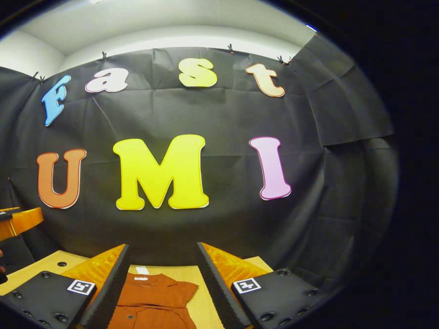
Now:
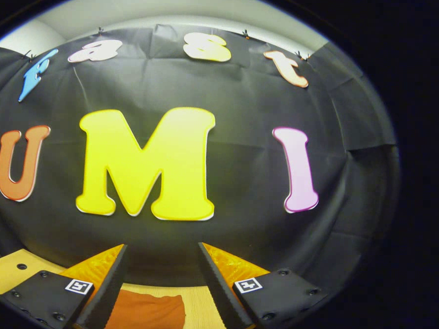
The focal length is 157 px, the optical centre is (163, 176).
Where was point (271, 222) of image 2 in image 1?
[252, 207]
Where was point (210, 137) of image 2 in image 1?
[202, 153]
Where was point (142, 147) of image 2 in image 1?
[159, 164]
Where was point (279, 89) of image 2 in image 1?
[257, 104]
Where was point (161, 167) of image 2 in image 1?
[172, 175]
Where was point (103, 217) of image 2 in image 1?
[136, 211]
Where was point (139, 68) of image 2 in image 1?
[148, 100]
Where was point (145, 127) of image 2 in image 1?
[159, 150]
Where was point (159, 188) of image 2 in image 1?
[172, 189]
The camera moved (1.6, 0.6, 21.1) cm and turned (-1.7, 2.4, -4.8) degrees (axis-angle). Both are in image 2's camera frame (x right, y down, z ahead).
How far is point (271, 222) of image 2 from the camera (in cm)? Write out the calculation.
In image 1: (252, 207)
Lens distortion: too large to triangulate
Depth ≈ 37.0 cm
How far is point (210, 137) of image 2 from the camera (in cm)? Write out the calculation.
In image 1: (202, 153)
Lens distortion: too large to triangulate
Depth ≈ 37.2 cm
